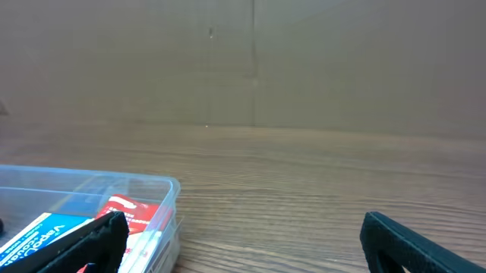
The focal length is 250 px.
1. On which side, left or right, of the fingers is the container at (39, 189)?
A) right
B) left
B
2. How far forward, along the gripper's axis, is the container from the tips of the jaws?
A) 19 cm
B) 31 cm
A
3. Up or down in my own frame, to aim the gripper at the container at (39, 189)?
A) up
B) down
B
